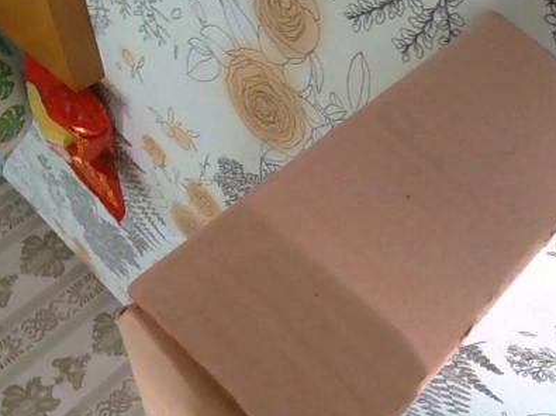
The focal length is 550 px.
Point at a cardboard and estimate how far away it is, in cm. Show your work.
Pixel: (313, 305)
Edge pixels: (284, 169), (469, 331)
Size in pixels = sqrt((469 - 284)**2 + (331 - 169)**2) = 246 px
True size ~ 4.2 cm
Depth = focal length * true size / size in pixels = 550 * 4.2 / 246 = 9.4 cm
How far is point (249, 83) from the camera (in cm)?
20.0
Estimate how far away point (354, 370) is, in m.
0.087
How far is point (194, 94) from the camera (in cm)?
23.1
